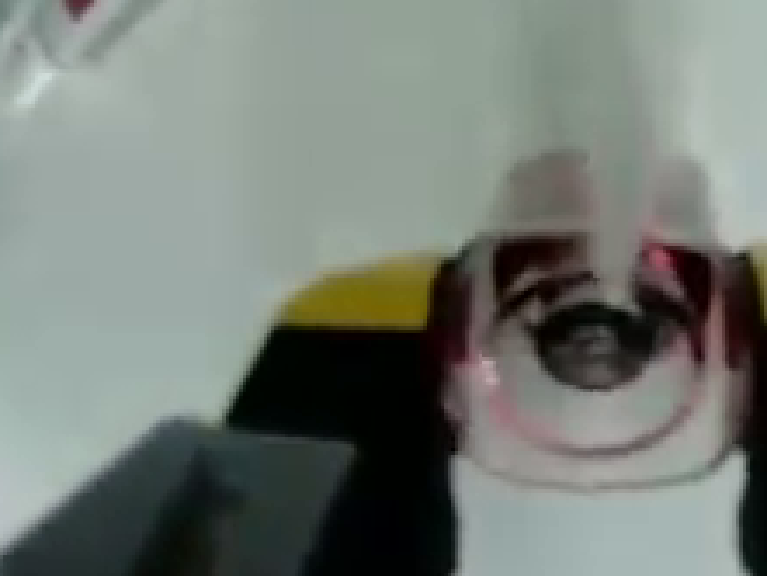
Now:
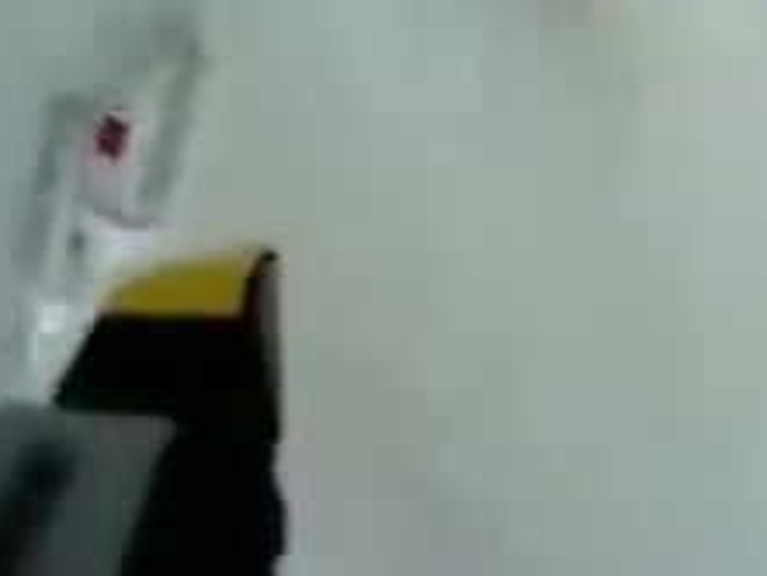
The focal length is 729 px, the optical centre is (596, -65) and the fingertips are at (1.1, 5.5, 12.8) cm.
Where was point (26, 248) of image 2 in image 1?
out of view
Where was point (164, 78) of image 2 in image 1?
out of view
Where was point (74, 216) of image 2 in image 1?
[23, 32]
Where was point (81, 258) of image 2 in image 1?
[17, 64]
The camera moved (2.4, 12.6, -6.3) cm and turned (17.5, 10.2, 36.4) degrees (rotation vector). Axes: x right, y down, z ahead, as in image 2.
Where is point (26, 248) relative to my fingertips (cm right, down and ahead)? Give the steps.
Same point in image 1: out of view, so can't triangulate
Estimated depth ≈ 20.3 cm
Right of the camera ≈ -22.8 cm
Down from the camera ≈ 12.5 cm
From the fingertips = (right, down, depth) − fingertips = (-22.8, 12.5, 20.3) − (1.1, 5.5, 12.8) = (-23.9, 7.0, 7.5) cm
If I closed now, would that point be between the fingertips? no
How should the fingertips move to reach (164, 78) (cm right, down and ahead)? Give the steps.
Same point in image 1: out of view, so can't triangulate
Estimated depth ≈ 23.4 cm
Right of the camera ≈ -16.1 cm
Down from the camera ≈ 5.3 cm
From the fingertips = (right, down, depth) − fingertips = (-16.1, 5.3, 23.4) − (1.1, 5.5, 12.8) = (-17.2, -0.2, 10.6) cm
If I closed now, would that point be between the fingertips? no
